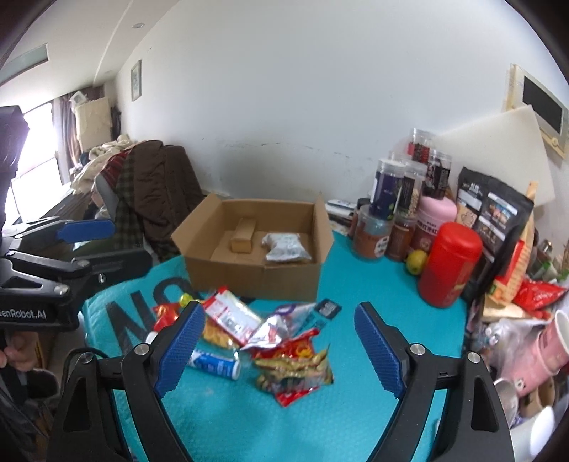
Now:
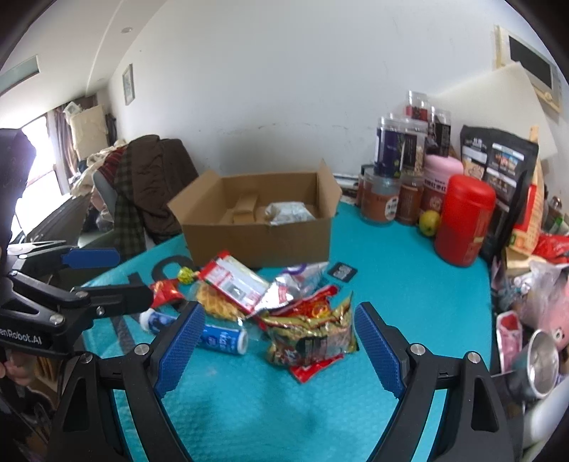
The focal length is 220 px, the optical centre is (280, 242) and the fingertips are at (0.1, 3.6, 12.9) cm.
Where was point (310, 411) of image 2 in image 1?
[288, 429]
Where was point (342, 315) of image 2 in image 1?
[319, 362]
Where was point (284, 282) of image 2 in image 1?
[274, 324]
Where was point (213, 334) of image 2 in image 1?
[212, 362]
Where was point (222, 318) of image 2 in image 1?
[219, 346]
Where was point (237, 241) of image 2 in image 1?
[234, 276]
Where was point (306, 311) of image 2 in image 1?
[291, 349]
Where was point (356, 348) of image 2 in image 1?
[331, 381]
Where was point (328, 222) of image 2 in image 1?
[318, 268]
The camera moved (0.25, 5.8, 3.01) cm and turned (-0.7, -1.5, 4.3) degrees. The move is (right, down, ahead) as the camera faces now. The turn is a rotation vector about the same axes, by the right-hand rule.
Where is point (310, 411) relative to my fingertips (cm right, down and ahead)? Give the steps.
In image 1: (288, 429)
Lens distortion: too large to triangulate
Depth by eye ≈ 16.6 cm
Right of the camera ≈ 2.9 cm
Down from the camera ≈ 16.4 cm
From the fingertips = (right, down, depth) - fingertips = (2.9, 16.4, 16.6) - (0.1, 3.6, 12.9) = (2.8, 12.8, 3.7) cm
Between the fingers? no
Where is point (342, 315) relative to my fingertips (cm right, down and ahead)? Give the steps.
In image 1: (319, 362)
Lens distortion: too large to triangulate
Depth by eye ≈ 17.4 cm
Right of the camera ≈ 5.3 cm
Down from the camera ≈ 6.2 cm
From the fingertips = (right, down, depth) - fingertips = (5.3, 6.2, 17.4) - (0.1, 3.6, 12.9) = (5.2, 2.6, 4.5) cm
Between the fingers? no
